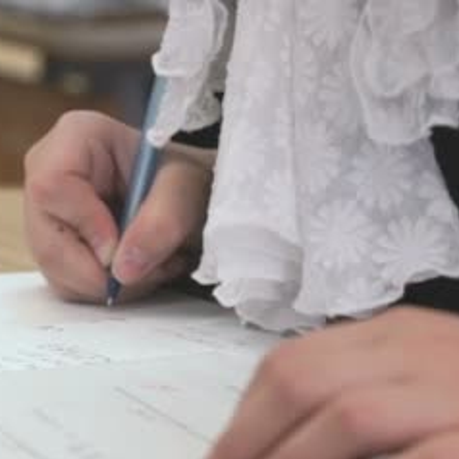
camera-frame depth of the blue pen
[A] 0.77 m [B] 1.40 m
[B] 1.40 m
